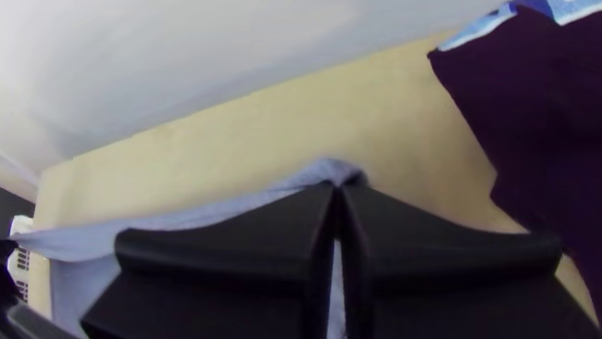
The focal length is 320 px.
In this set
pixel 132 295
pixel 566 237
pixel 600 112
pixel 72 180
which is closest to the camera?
pixel 132 295

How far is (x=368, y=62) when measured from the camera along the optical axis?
0.25 m

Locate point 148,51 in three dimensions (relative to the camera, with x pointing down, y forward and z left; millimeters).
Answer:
(-142, 360, 203)

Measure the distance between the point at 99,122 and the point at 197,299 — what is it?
2.043 ft

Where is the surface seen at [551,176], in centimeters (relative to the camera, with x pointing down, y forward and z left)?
(1.0, 12.3, -12.2)

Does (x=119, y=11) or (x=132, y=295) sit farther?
(x=119, y=11)

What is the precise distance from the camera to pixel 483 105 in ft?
0.45

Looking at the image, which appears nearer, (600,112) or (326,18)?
(600,112)

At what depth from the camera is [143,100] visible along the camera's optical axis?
1.509ft

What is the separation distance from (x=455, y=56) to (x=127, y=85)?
1.489ft

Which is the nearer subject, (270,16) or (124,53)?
(270,16)

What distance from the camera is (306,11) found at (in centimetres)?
30.6

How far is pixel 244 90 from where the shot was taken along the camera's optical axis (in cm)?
43.6

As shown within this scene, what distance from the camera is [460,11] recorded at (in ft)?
0.95

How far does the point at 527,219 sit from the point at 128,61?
0.47 m

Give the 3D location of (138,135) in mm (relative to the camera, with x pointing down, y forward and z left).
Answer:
(-36, 394, 223)

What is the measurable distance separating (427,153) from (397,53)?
0.09 metres

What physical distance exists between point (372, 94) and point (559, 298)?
0.717ft

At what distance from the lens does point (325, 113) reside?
0.25 m

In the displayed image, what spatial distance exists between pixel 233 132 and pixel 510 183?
23.8 centimetres

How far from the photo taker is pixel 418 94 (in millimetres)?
216

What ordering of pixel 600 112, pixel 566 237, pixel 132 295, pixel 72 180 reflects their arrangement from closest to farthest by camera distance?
pixel 132 295 → pixel 600 112 → pixel 566 237 → pixel 72 180

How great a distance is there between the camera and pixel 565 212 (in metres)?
0.12
